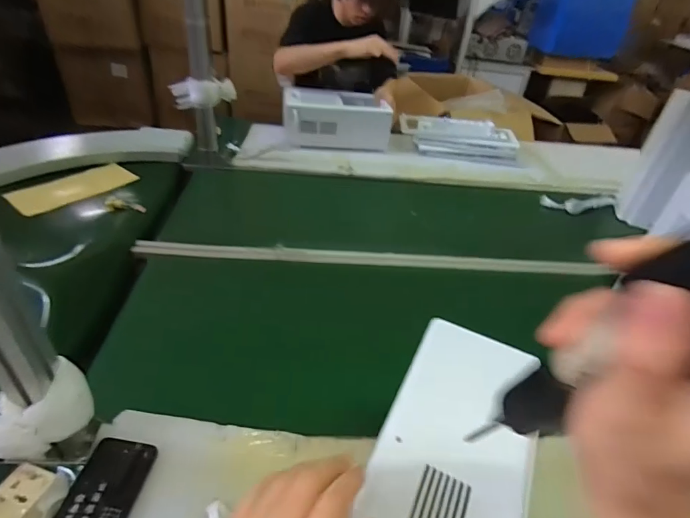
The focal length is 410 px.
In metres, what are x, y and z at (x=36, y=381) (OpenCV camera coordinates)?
(-0.323, 0.128, 0.429)

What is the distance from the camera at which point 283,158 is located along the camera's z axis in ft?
4.476

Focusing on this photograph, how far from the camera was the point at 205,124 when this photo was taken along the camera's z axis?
3.749ft

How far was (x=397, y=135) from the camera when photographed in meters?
1.442

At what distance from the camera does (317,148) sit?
4.525 feet

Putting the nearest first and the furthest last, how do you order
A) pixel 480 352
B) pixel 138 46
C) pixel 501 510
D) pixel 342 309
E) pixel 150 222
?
pixel 501 510
pixel 480 352
pixel 342 309
pixel 150 222
pixel 138 46

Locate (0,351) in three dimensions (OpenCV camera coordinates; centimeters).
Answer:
(-32.4, 8.8, 38.7)

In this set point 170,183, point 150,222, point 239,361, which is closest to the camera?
point 239,361

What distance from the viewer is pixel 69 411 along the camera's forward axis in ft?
1.556

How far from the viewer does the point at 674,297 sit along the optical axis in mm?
145

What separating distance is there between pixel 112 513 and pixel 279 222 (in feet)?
3.184

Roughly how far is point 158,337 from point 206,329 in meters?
0.079

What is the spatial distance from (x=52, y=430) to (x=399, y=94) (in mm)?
1655

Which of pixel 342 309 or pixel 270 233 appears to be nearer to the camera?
pixel 342 309

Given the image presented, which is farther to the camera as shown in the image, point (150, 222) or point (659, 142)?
point (659, 142)

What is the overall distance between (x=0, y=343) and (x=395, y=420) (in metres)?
0.377

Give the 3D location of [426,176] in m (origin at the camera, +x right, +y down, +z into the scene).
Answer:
(0.268, -0.274, 1.359)

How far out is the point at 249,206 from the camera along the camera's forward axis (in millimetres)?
1289

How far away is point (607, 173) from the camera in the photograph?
142.6 centimetres

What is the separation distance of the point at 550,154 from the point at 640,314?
1.598m

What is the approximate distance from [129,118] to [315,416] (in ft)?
6.617

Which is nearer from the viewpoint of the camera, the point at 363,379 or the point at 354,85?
the point at 363,379

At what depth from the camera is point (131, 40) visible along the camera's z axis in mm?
1908
